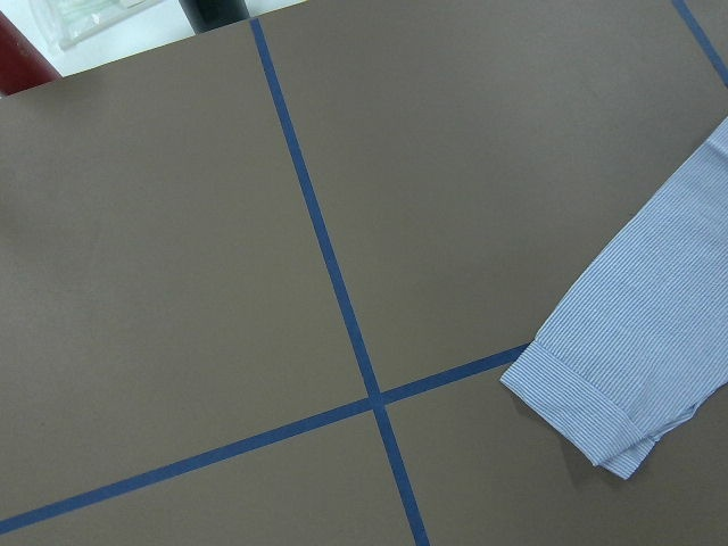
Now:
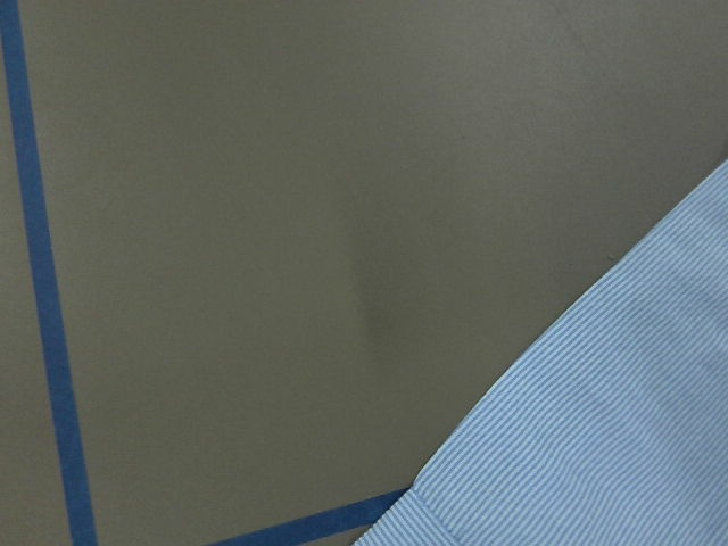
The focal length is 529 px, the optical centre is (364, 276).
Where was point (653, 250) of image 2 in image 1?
[656, 203]
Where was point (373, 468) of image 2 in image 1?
[512, 331]
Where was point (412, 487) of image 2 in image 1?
[534, 339]
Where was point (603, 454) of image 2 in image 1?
[640, 314]
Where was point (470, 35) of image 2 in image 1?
[533, 99]
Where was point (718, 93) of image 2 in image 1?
[686, 111]
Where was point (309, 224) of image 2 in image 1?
[459, 210]
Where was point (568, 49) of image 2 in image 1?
[591, 99]
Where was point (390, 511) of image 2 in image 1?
[525, 352]
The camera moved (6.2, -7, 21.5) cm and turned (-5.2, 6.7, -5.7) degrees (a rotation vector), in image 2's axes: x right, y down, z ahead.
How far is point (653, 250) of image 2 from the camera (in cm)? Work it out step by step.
In image 1: (656, 203)
Lens distortion: small
Without the rotation = (656, 203) rotated by (5.2, -6.7, 5.7) degrees = (591, 184)
Parallax in y = 184 - 250 = -66 px
Pixels from centre = 184 - 276 = -92 px
Depth = (focal length × move down - pixels from centre × move ahead) / parallax = (529 × (-7) - (-92) × 21.5) / (-66) = (-3703 - (-1978)) / (-66) = -1725 / (-66) = 26.1 cm
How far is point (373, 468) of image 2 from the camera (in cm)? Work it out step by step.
In image 1: (512, 331)
Lens distortion: small
Without the rotation = (512, 331) rotated by (5.2, -6.7, 5.7) degrees = (443, 293)
Parallax in y = 293 - 468 = -175 px
Pixels from centre = 293 - 276 = 17 px
Depth = (focal length × move down - pixels from centre × move ahead) / parallax = (529 × (-7) - 17 × 21.5) / (-175) = (-3703 - 365.5) / (-175) = -4068.5 / (-175) = 23.2 cm
